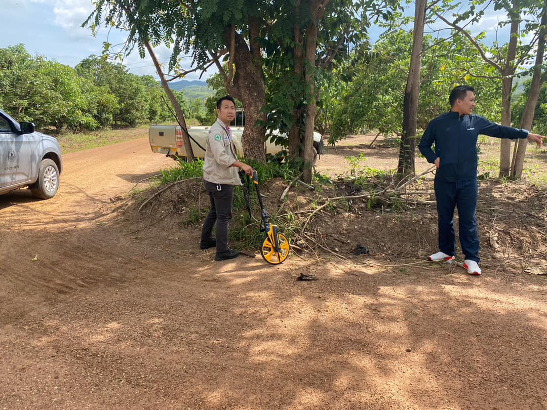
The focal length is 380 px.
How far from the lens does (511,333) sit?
3.09m

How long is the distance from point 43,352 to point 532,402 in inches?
131

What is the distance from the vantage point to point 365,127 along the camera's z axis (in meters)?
16.8

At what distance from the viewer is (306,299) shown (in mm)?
3725

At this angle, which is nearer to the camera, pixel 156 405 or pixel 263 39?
pixel 156 405

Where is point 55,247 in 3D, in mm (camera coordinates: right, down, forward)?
(-2949, 580, 5184)

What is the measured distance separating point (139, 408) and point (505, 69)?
8202 millimetres

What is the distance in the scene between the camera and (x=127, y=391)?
7.95 ft

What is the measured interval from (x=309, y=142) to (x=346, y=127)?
12031 mm

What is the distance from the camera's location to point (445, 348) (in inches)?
114

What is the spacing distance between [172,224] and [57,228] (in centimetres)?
186

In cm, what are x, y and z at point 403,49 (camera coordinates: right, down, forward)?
(423, -505, 1241)

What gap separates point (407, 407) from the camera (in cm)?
229

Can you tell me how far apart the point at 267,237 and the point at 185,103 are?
4487 centimetres

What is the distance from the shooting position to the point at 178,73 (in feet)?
21.8

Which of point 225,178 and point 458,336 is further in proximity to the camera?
point 225,178

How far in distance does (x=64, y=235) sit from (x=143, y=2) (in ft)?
11.5

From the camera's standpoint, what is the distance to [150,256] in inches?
197

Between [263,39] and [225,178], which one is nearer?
[225,178]

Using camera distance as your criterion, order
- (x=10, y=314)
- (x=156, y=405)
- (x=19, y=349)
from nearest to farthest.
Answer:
(x=156, y=405) → (x=19, y=349) → (x=10, y=314)

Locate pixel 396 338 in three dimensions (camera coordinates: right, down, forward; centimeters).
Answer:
(98, 106, 305)

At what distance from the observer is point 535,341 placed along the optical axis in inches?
117

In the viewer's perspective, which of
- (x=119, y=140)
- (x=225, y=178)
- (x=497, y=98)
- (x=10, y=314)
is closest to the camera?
(x=10, y=314)
